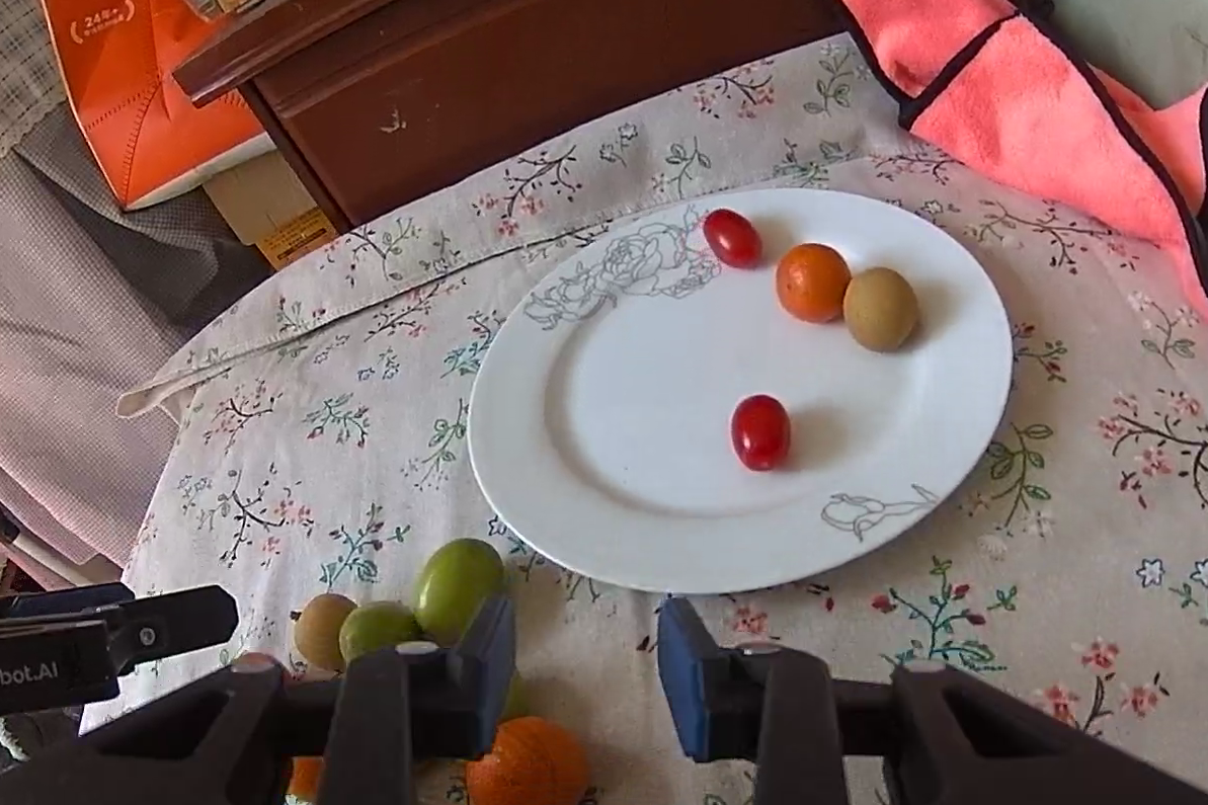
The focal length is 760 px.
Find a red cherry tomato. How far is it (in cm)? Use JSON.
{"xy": [760, 426], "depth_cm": 23.2}
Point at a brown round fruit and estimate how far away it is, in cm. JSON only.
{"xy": [879, 303], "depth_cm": 23.9}
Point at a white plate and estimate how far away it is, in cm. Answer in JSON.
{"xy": [609, 390], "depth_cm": 29.1}
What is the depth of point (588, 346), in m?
0.311
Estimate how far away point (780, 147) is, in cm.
35.0
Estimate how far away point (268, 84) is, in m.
0.361
